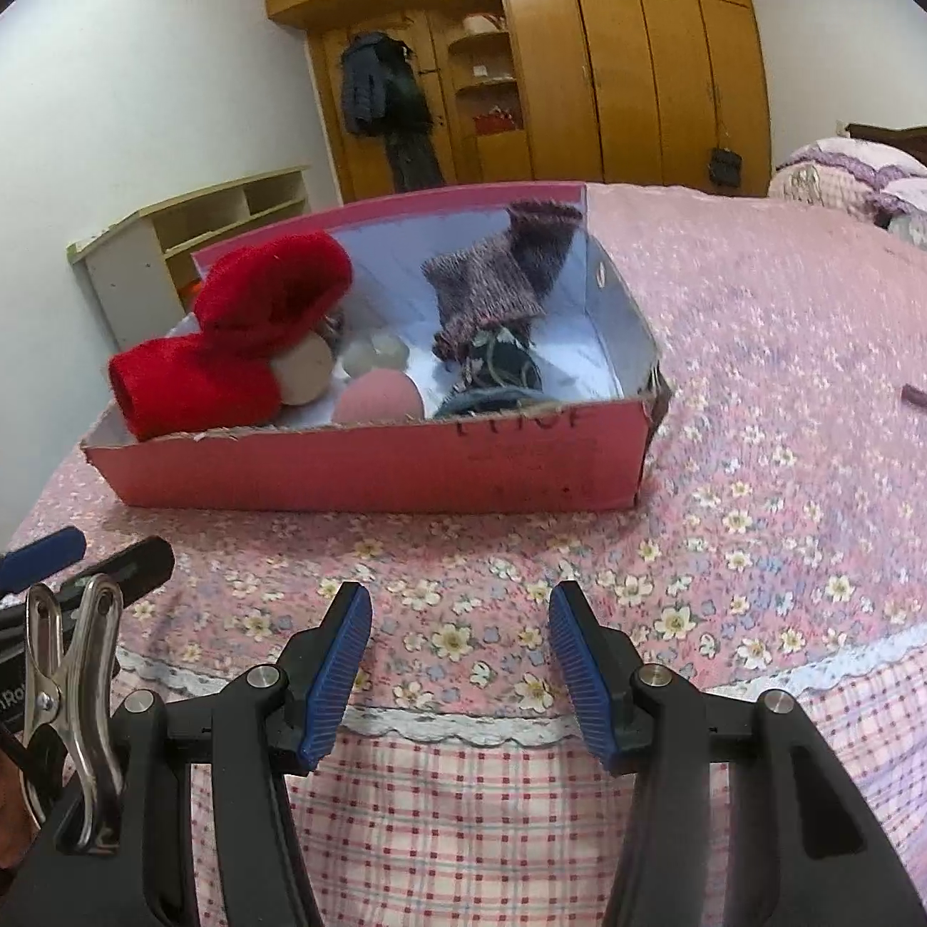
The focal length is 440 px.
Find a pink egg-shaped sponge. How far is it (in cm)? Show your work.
Position in the image: (384, 393)
Endpoints: (339, 397), (418, 393)
Apparent size = sqrt((418 - 339)**2 + (397 - 393)**2) = 79 px
Real size ~ 3.3 cm
Depth = focal length * real size / apparent size = 440 * 3.3 / 79 = 18.4 cm
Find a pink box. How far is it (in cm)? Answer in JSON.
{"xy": [575, 455], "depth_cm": 14.1}
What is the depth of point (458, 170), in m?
2.604
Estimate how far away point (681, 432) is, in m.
0.176
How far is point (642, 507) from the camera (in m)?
0.154
